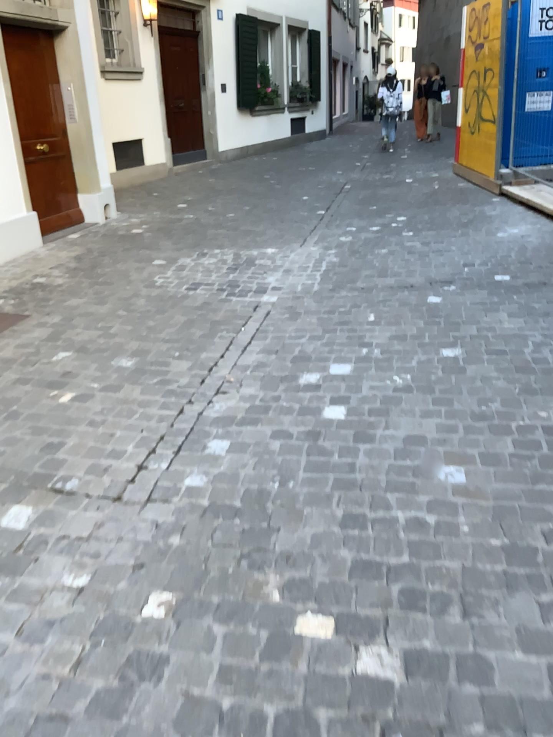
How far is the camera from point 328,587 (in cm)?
170

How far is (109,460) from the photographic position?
7.85ft

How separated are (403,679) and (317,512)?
66cm

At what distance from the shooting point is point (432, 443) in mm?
2346

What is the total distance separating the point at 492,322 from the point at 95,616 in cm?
261

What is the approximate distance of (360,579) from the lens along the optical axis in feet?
5.66

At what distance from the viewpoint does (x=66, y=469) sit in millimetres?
2344

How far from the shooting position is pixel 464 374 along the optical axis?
286cm

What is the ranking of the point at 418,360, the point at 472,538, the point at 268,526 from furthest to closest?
the point at 418,360
the point at 268,526
the point at 472,538

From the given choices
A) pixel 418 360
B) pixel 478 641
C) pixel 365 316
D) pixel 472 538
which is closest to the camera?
pixel 478 641

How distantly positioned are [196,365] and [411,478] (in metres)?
1.42

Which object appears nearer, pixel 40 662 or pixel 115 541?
pixel 40 662

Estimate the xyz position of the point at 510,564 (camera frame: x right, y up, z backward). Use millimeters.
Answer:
(658, -572, -1732)

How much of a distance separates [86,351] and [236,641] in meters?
2.22

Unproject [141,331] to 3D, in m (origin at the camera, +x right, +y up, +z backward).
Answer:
(-0.80, 0.17, -3.67)

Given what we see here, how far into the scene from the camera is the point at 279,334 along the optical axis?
3531 millimetres

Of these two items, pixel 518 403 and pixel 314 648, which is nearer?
pixel 314 648

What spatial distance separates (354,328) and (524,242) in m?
2.23

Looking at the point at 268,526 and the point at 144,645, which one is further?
the point at 268,526

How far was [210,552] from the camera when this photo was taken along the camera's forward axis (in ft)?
6.15

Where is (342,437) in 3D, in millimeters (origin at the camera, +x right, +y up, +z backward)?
(267, -305, -2439)

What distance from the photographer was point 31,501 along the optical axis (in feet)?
7.10

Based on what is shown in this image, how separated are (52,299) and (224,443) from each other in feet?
7.82
